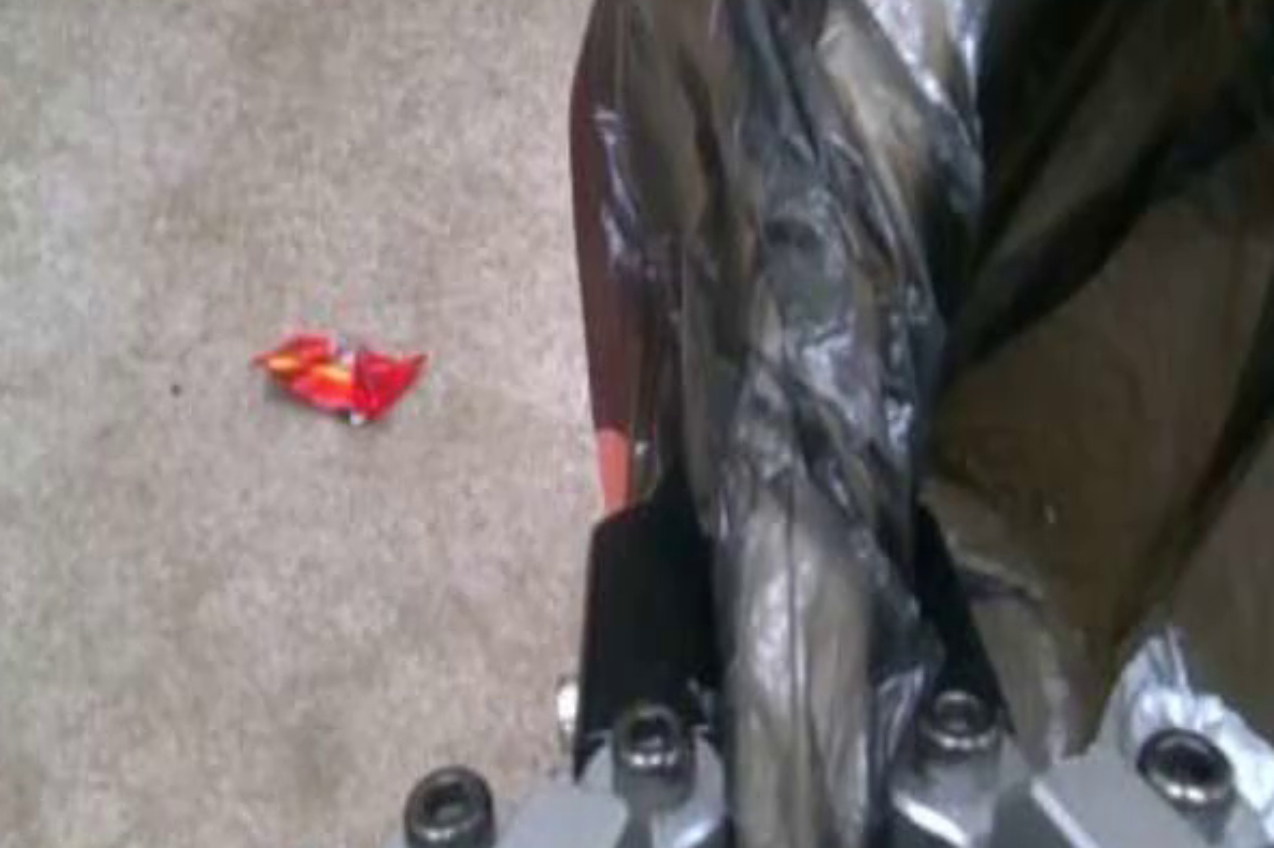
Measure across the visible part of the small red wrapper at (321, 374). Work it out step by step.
Actual span ≈ 7.4 cm
Endpoints: (254, 360), (408, 392)
Apparent span = √((408 - 254)² + (392 - 360)²) = 157 px
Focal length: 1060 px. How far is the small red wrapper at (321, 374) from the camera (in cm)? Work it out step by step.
Distance = focal length × actual span / apparent span = 1060 × 7.4 / 157 = 50.0 cm
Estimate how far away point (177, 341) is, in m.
0.527
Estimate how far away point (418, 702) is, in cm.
46.3
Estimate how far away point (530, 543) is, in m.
0.514
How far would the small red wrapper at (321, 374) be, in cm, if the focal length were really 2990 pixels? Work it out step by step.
Distance = focal length × actual span / apparent span = 2990 × 7.4 / 157 = 140.9 cm
